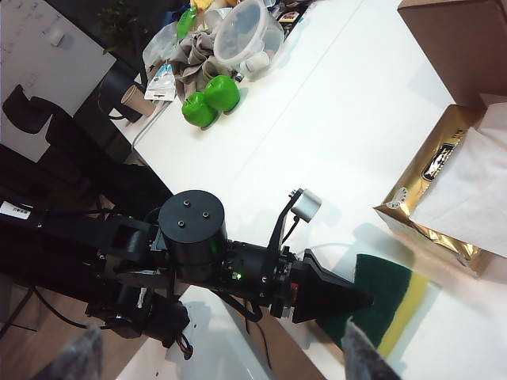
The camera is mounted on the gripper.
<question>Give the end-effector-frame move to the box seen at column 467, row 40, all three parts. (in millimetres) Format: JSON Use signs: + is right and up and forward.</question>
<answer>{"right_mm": 167, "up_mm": 33, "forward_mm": 241}</answer>
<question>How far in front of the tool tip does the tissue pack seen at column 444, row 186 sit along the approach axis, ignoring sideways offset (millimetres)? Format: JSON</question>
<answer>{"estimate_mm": 213}</answer>
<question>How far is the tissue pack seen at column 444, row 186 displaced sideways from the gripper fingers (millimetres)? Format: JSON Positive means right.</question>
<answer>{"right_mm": 168}</answer>
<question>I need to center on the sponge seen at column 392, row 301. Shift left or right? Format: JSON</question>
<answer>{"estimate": "right"}</answer>
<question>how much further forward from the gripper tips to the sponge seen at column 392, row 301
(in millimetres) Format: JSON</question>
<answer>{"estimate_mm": 176}</answer>
